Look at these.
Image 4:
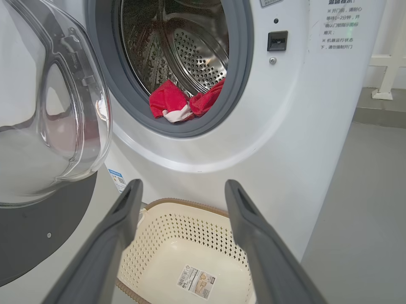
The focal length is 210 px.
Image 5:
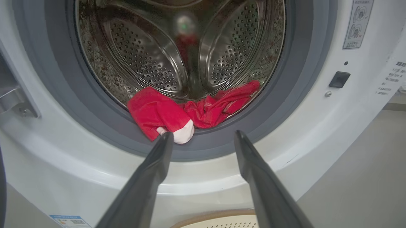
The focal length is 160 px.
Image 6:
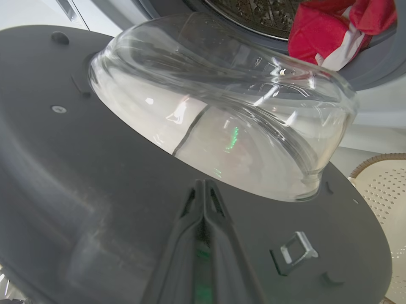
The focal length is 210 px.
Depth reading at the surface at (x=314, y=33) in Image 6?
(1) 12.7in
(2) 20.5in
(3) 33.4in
(1)
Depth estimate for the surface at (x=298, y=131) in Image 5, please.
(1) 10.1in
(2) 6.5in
(1)
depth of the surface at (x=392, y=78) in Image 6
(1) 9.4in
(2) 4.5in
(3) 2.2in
(1)
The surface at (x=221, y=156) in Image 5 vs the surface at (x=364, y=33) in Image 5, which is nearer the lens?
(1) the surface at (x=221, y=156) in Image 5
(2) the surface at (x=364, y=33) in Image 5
(2)
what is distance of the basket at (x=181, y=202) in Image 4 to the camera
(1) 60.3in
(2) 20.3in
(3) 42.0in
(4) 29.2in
(2)
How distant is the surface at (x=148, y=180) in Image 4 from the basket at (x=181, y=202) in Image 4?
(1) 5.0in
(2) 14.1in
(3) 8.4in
(1)
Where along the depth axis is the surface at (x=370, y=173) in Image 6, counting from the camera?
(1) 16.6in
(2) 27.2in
(1)
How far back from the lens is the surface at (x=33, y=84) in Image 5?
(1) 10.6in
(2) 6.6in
(2)
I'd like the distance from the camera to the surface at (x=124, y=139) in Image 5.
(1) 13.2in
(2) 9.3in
(2)
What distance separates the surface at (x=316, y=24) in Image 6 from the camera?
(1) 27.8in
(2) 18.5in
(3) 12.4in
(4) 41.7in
(3)
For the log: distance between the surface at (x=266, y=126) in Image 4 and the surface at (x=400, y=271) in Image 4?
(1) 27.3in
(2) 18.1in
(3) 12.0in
(2)
